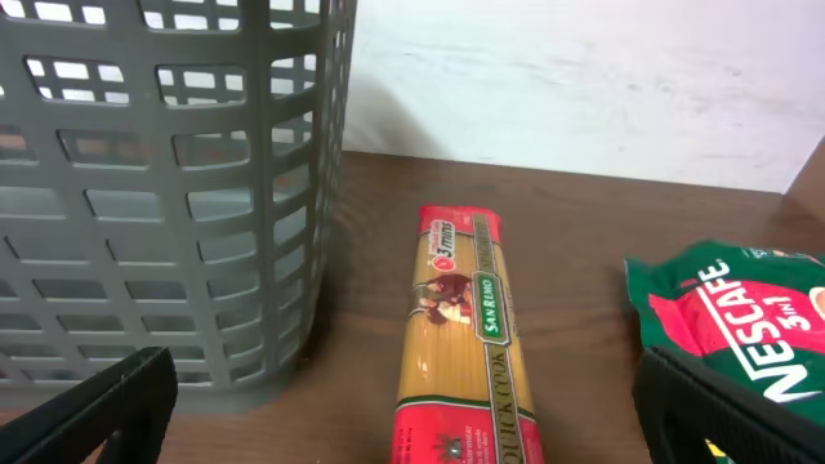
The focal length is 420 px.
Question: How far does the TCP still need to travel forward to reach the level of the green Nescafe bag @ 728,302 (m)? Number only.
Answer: 0.18

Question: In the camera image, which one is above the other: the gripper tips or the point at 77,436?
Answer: the gripper tips

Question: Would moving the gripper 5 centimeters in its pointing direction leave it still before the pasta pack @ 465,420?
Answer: yes

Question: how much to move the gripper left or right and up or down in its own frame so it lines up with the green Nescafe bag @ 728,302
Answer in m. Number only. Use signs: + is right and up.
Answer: (+0.23, -0.10)

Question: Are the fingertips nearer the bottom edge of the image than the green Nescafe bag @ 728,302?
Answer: yes

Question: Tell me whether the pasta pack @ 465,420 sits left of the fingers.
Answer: no

